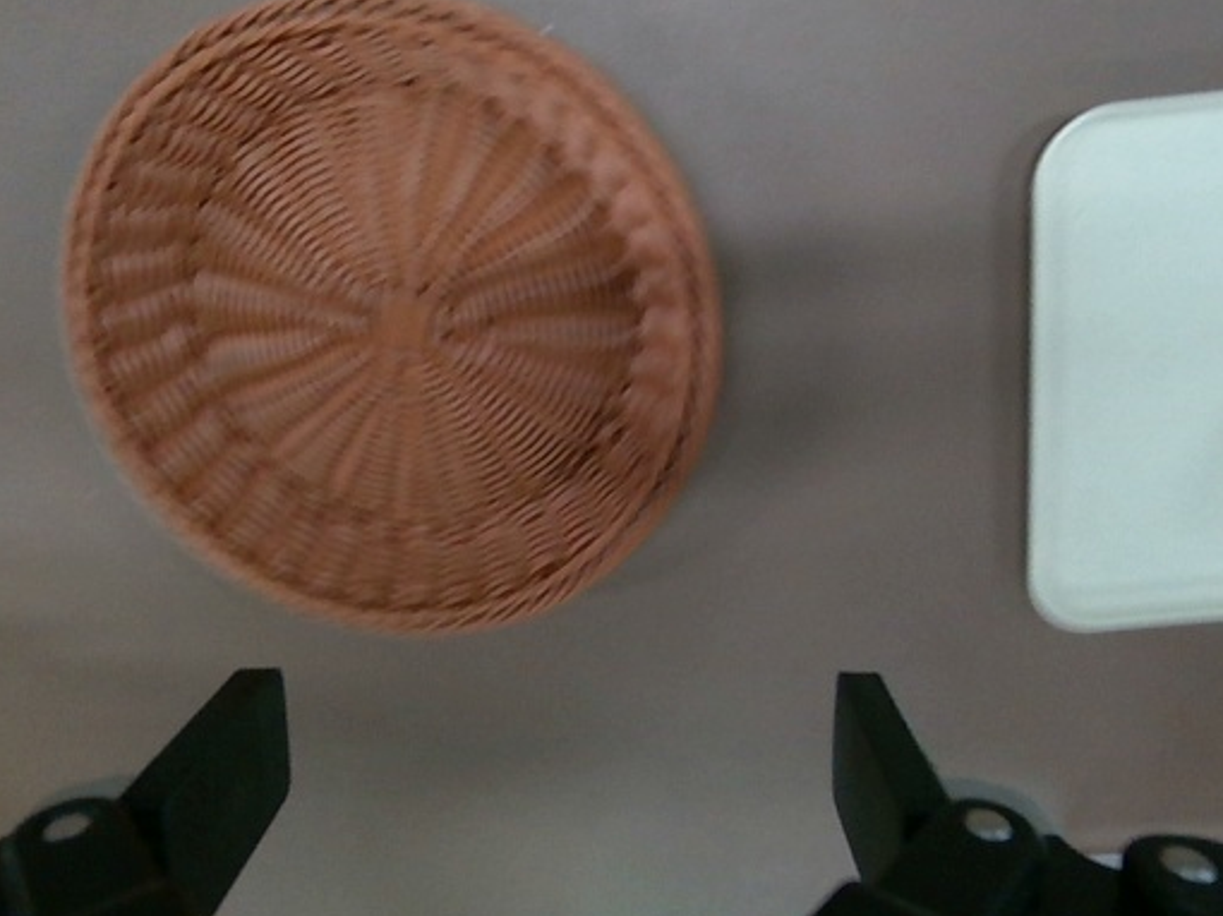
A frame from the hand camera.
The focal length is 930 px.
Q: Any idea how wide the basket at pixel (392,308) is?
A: approximately 0.288 m
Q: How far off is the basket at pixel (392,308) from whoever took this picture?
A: approximately 0.448 m
